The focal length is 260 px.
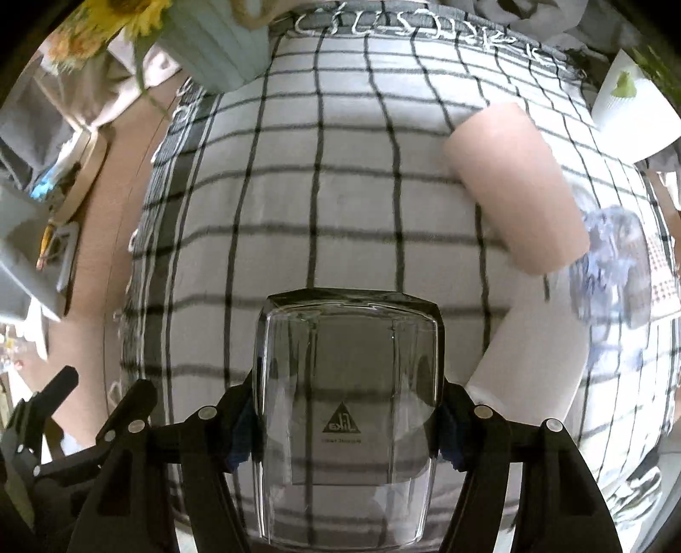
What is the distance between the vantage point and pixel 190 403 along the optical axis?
16.4 cm

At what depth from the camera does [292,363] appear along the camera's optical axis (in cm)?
8.4

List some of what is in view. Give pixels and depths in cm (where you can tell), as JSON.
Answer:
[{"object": "ribbed plant pot", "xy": [217, 47]}, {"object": "checked cloth", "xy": [341, 192], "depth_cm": 17.9}, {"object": "white cup", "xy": [532, 374], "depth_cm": 9.8}, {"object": "pink paper cup", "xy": [515, 187], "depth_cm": 11.8}, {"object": "clear printed cup", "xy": [613, 260]}, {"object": "clear glass cup", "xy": [347, 409]}]

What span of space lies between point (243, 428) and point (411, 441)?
0.192 ft

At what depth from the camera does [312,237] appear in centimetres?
17.6

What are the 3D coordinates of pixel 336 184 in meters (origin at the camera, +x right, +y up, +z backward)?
(-0.006, 0.079, -0.181)

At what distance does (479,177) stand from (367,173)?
0.082 meters

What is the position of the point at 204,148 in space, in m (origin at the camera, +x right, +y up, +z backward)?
(-0.136, 0.140, -0.201)

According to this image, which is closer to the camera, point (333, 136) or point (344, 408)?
point (344, 408)

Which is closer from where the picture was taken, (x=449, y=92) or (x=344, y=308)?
(x=344, y=308)

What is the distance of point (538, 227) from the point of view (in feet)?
0.389

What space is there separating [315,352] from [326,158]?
16.0 cm

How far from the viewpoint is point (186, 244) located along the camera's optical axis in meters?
0.182

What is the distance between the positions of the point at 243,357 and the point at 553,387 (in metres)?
0.187

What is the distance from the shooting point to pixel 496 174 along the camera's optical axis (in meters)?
0.122

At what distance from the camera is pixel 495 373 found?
11.1cm

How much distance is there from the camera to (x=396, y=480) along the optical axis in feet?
0.258

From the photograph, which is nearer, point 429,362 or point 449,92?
point 429,362
